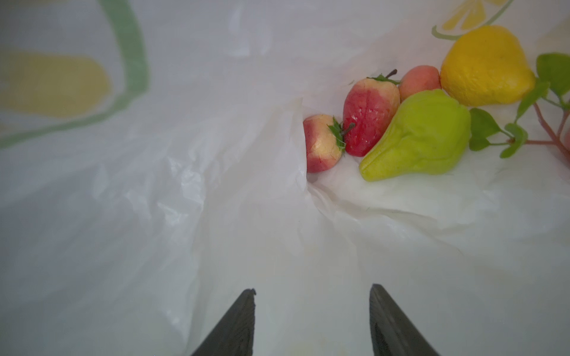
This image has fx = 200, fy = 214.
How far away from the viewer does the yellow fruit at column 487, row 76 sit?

162 mm

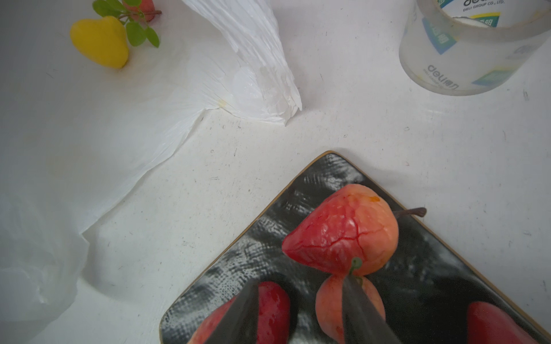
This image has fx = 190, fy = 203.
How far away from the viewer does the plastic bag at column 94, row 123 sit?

273 mm

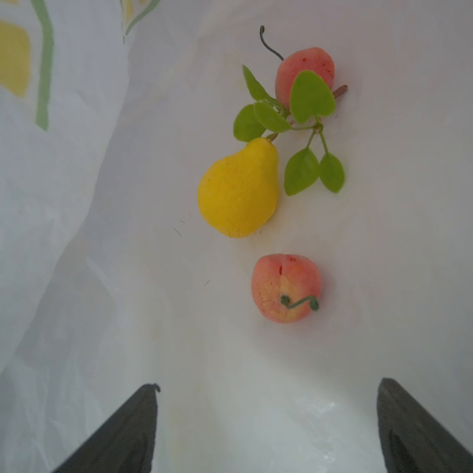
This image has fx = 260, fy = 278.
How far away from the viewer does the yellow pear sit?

181 mm

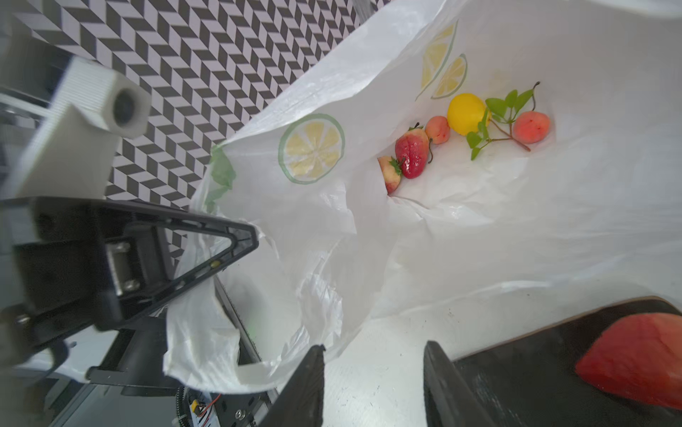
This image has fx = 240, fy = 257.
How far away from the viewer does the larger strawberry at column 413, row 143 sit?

352 mm

